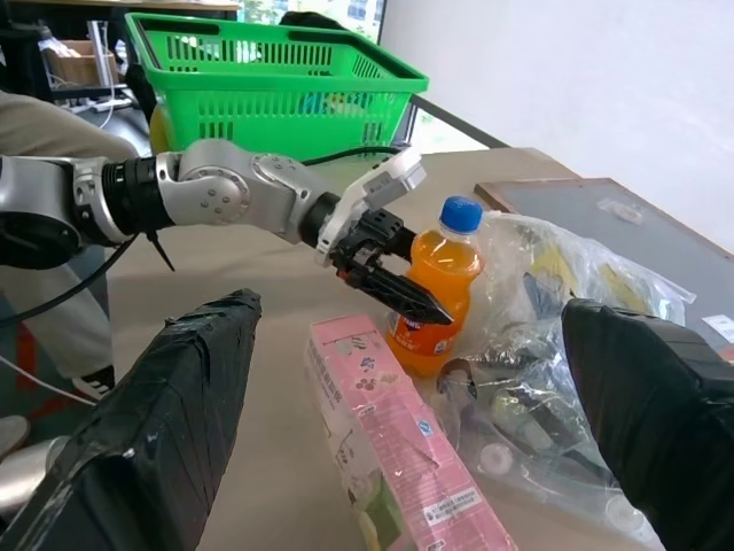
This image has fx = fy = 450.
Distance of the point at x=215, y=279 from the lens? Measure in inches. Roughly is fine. 17 in
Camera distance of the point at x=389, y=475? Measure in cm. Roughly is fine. 24 cm
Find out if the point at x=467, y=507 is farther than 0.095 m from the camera yes
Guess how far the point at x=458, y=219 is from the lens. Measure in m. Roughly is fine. 0.30 m
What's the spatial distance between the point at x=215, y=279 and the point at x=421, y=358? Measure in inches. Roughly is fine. 8 in
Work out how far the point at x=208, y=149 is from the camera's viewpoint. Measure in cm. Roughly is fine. 33 cm
